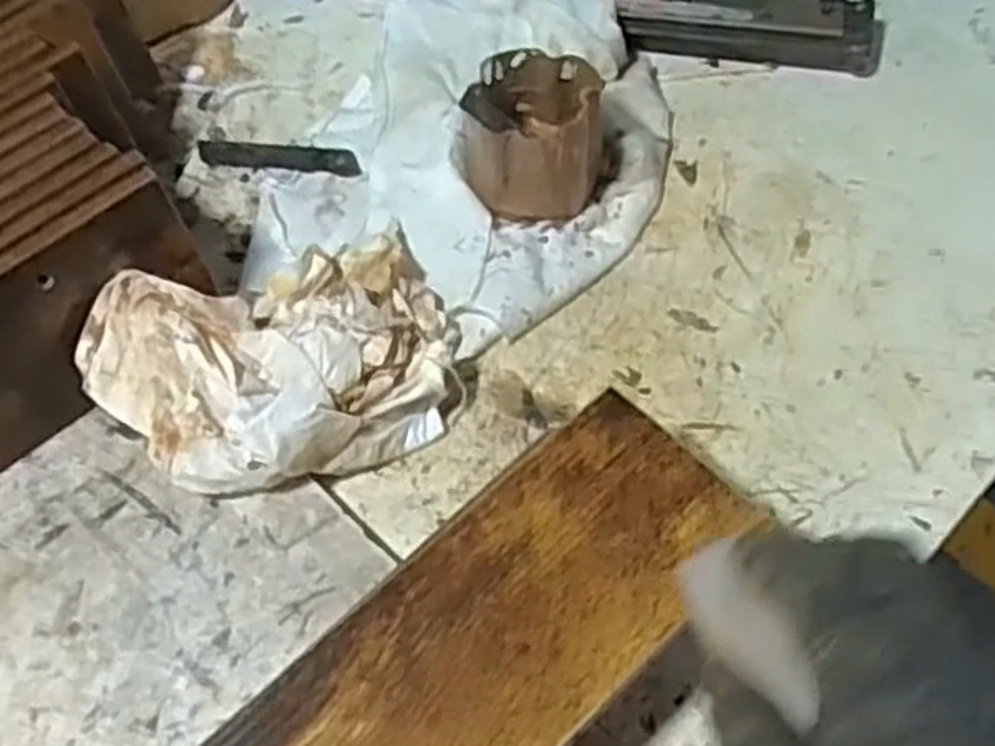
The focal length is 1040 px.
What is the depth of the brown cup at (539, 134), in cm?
54.1
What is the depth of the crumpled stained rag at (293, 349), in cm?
47.6
